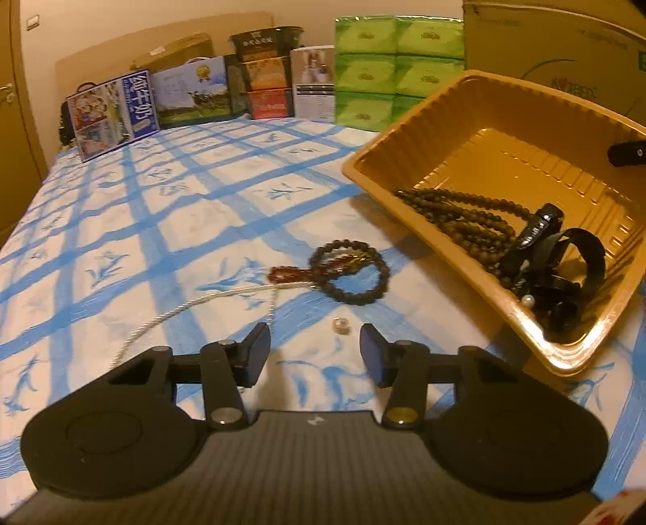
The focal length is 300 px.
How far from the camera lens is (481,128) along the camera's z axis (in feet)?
0.976

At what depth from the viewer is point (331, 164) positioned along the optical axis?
1.359ft

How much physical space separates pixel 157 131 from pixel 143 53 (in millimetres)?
872

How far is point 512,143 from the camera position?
0.864 ft

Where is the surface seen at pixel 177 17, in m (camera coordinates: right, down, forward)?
(-0.786, -1.345, 1.173)

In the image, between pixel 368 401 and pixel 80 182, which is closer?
pixel 368 401

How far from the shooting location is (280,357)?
0.169 meters

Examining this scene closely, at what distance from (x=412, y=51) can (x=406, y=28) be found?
1.90 inches

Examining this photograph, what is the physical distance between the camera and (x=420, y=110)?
0.282m

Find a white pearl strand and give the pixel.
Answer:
[194, 303]

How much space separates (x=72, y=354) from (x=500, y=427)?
10.11 inches

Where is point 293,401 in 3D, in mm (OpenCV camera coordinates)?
(-12, 77, 146)

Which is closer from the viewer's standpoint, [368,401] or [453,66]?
[368,401]

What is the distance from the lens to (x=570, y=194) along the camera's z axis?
196 millimetres

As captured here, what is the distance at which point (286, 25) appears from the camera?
146.8cm

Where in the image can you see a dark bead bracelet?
(351, 275)

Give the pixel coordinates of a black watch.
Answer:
(565, 263)

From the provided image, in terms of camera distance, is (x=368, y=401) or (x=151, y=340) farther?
(x=151, y=340)

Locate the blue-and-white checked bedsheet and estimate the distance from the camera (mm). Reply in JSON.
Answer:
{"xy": [162, 210], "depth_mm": 338}

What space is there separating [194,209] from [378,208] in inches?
8.20

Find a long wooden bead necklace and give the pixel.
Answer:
(464,214)

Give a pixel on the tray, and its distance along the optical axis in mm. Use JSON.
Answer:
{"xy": [464, 93], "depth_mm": 281}

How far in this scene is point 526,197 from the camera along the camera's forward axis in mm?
225
